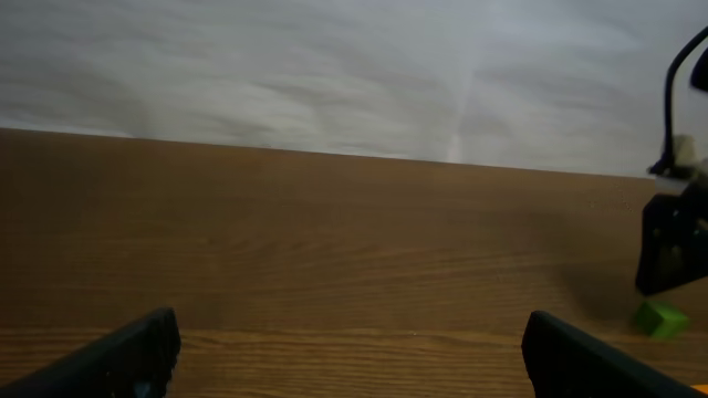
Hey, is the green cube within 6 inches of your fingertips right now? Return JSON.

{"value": false}

